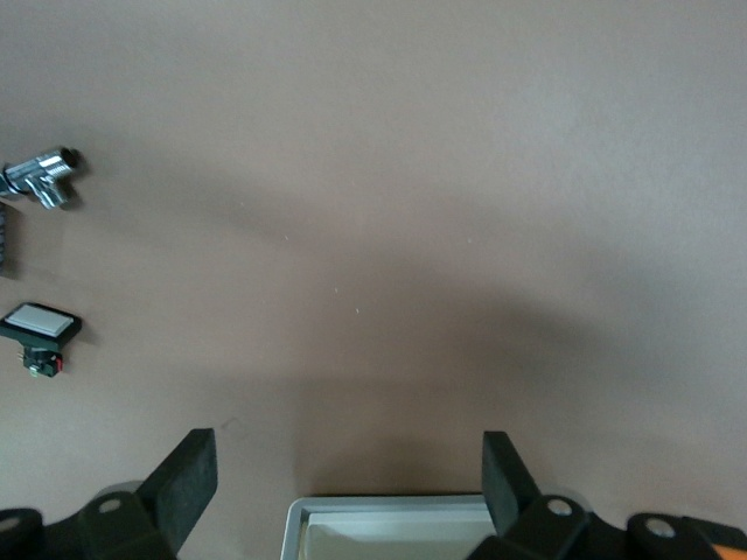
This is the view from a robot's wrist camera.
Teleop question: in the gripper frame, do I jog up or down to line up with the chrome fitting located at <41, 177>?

up

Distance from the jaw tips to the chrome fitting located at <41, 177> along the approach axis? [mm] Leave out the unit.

175

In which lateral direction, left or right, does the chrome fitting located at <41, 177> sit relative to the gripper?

left

